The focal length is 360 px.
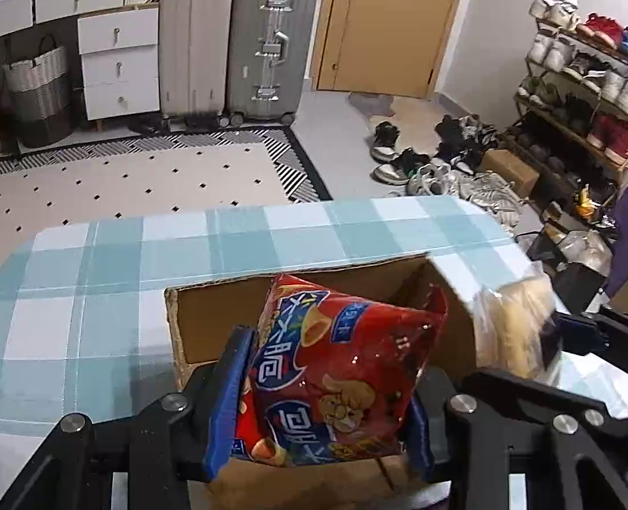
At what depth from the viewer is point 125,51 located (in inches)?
45.56

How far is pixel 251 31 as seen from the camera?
1.285m

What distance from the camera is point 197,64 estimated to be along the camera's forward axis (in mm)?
1328

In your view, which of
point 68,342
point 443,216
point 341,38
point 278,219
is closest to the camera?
point 68,342

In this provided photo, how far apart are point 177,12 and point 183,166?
26.27 inches

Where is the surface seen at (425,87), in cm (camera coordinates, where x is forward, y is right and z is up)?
(225.4, 79.4, 119.5)

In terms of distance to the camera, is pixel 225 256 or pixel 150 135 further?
pixel 150 135

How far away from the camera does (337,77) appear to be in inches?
80.59

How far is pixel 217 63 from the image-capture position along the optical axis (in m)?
1.356

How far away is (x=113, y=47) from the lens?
1.114m

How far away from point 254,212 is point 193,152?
1112 millimetres

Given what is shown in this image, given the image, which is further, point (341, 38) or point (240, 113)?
point (341, 38)

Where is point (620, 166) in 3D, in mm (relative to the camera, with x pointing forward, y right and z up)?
(1028, 1275, 359)

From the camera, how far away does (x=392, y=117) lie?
1.927 m

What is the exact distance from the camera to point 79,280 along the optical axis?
1.077 feet

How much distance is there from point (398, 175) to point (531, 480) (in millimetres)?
1448

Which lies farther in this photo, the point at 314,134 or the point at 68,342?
the point at 314,134

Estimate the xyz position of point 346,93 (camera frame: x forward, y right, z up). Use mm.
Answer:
(2130, 207, 1046)

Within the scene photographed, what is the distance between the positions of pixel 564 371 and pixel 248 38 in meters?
1.562

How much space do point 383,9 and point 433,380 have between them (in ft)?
7.531

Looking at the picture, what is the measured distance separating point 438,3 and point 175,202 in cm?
204.3

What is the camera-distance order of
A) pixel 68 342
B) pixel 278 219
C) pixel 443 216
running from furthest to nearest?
pixel 443 216 → pixel 278 219 → pixel 68 342

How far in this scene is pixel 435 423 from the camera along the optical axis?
7.4 centimetres
